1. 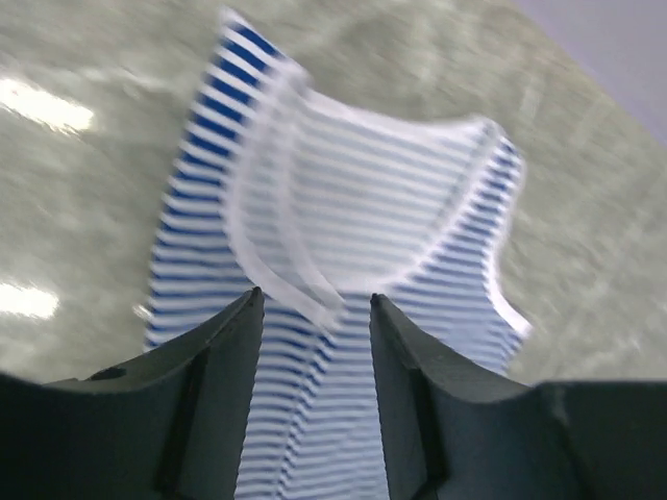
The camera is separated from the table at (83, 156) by 7.7 inches.
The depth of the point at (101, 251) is 8.2 inches.
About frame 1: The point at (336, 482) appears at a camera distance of 12.7 inches.
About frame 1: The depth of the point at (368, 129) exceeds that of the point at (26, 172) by 2.8 inches.
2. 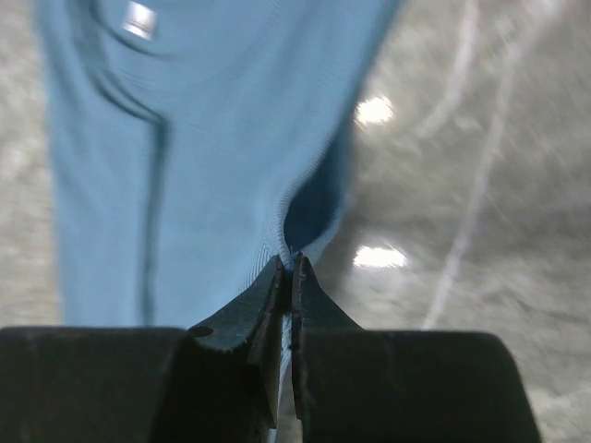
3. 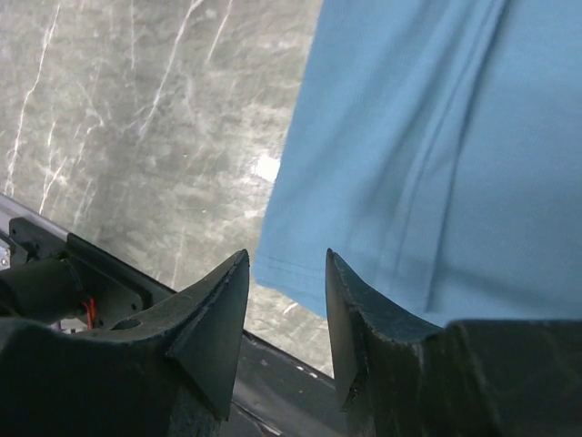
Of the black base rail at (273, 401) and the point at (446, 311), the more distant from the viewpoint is the black base rail at (273, 401).
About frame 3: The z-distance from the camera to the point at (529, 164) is 7.0 inches.
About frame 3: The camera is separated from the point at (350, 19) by 7.9 inches.
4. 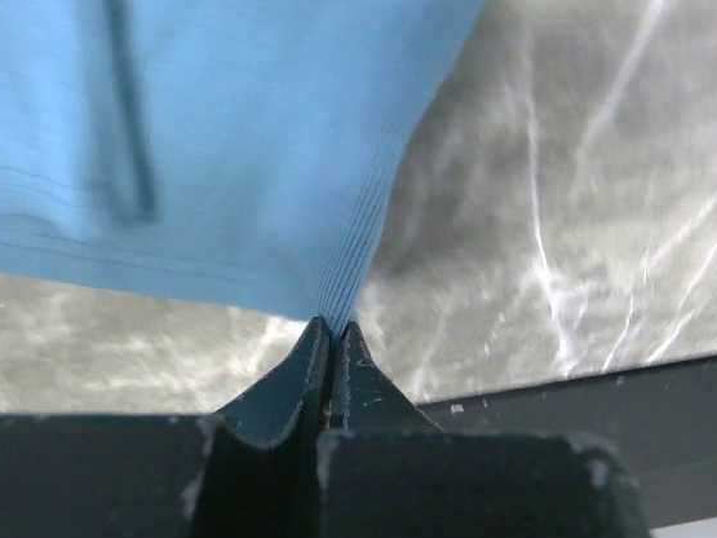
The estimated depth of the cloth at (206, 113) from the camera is 6.1 inches.
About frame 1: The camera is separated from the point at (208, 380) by 3.4 inches.
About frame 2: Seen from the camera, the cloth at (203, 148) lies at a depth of 8.7 inches.
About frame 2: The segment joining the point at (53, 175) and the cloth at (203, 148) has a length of 6.0 inches.
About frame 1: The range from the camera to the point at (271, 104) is 9.0 inches.
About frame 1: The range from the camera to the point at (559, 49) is 12.2 inches.
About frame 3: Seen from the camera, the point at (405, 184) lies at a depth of 8.1 inches.
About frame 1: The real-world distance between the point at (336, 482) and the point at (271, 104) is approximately 11.2 inches.
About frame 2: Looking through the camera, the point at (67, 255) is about 11.8 inches away.
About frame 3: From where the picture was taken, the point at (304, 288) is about 9.6 inches away.
